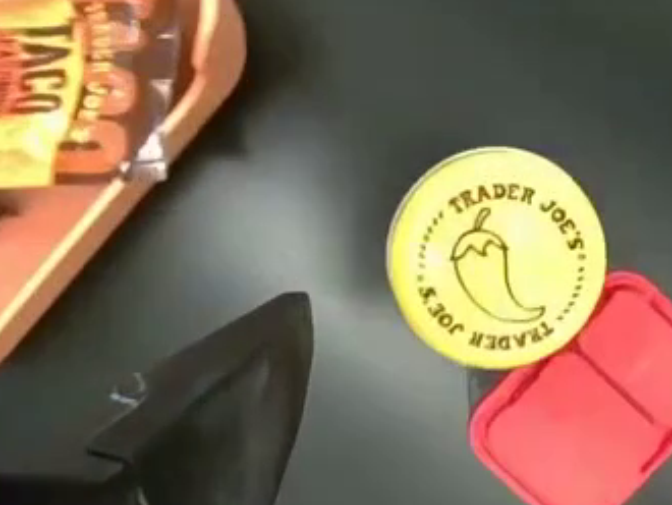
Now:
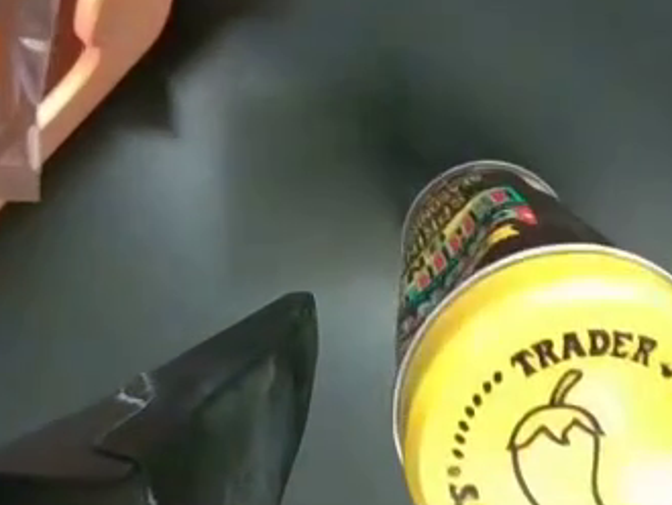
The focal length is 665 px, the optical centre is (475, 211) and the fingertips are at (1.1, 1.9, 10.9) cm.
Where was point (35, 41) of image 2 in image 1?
[161, 82]
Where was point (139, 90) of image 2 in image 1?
[221, 135]
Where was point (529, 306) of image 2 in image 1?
[456, 172]
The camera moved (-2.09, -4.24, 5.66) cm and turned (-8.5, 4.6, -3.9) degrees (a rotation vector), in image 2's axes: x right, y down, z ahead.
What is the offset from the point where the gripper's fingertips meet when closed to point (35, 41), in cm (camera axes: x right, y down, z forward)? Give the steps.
Same point in image 1: (161, 82)
Lens distortion: small
With the camera's turn undone = (161, 82) rotated by (8.5, -4.6, 3.9) degrees = (91, -58)
Shift in y = -58 − 41 = -99 px
Pixels from centre = -58 − 211 = -269 px
Depth = (focal length × move down − pixels from centre × move ahead) ÷ shift = (665 × (-4.24) − (-269) × 5.66) ÷ (-99) = (-2819.6 − (-1522.54)) ÷ (-99) = -1297.06 ÷ (-99) = 13.1 cm
Right of the camera = (x − centre x) × depth ÷ focal length = (35 − 475) × 13.1 ÷ 665 = -8.7 cm
Down from the camera = (y − centre y) × depth ÷ focal length = (41 − 211) × 13.1 ÷ 665 = -3.3 cm
From the fingertips = (right, down, depth) − fingertips = (-8.7, -3.3, 13.1) − (1.1, 1.9, 10.9) = (-9.8, -5.2, 2.2) cm
Between the fingers? no
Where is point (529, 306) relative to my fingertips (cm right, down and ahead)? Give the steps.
Same point in image 1: (456, 172)
Lens distortion: small
With the camera's turn undone = (456, 172) rotated by (8.5, -4.6, 3.9) degrees = (408, 68)
Shift in y = 68 − 306 = -238 px
Pixels from centre = 68 − 211 = -143 px
Depth = (focal length × move down − pixels from centre × move ahead) ÷ shift = (665 × (-4.24) − (-143) × 5.66) ÷ (-238) = (-2819.6 − (-809.38)) ÷ (-238) = -2010.22 ÷ (-238) = 8.4 cm
Right of the camera = (x − centre x) × depth ÷ focal length = (529 − 475) × 8.4 ÷ 665 = 0.7 cm
Down from the camera = (y − centre y) × depth ÷ focal length = (306 − 211) × 8.4 ÷ 665 = 1.2 cm
From the fingertips = (right, down, depth) − fingertips = (0.7, 1.2, 8.4) − (1.1, 1.9, 10.9) = (-0.4, -0.7, -2.5) cm
Between the fingers? maybe
